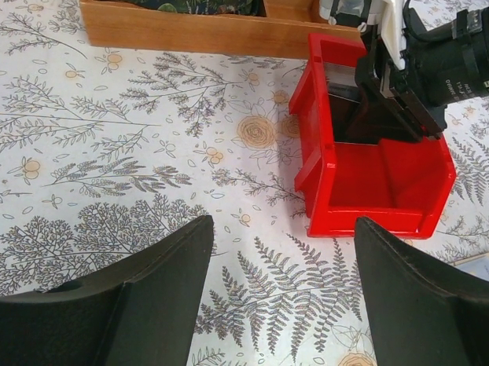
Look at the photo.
To be in line with the red bin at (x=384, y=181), the fingertips should slide 10.2 centimeters right.
Looking through the camera, the red bin is about 35.8 centimeters away.
